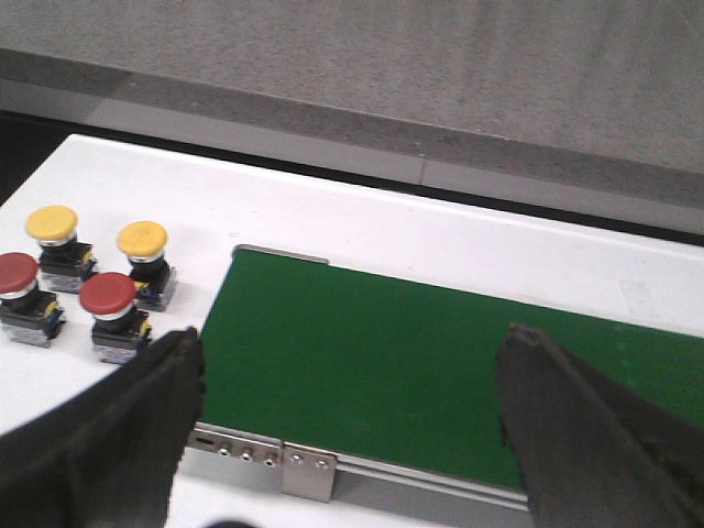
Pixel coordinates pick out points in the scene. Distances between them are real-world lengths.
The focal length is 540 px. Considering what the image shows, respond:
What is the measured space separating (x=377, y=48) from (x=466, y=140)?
7.63 inches

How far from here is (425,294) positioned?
16.84 inches

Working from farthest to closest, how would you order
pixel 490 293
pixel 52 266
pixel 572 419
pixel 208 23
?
1. pixel 208 23
2. pixel 490 293
3. pixel 52 266
4. pixel 572 419

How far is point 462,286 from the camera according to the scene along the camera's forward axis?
530mm

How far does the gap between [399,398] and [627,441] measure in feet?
0.981

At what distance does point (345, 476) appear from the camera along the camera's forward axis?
1.279 feet

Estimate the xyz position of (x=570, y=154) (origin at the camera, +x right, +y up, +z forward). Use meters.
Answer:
(0.221, 0.087, 0.551)

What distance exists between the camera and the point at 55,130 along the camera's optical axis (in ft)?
2.150

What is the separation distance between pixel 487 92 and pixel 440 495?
429 mm

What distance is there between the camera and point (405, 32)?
71.7cm

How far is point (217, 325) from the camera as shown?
0.388 meters

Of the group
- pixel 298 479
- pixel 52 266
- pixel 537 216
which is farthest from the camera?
pixel 537 216

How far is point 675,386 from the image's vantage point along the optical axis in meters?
0.389

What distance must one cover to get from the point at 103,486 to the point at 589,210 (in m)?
0.615

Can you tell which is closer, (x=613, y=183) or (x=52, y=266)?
(x=52, y=266)

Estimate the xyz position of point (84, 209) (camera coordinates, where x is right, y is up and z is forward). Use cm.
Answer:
(-27.3, 3.1, 55.1)

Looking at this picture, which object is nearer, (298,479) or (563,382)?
(563,382)

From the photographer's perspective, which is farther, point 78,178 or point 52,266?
point 78,178

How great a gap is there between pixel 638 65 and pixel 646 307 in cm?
35.9

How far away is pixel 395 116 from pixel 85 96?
35.0 centimetres

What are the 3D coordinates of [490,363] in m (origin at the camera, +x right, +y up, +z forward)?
(0.098, -0.089, 0.388)

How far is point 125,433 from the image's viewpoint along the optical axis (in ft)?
0.265

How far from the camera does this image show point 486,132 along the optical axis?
55.5 centimetres
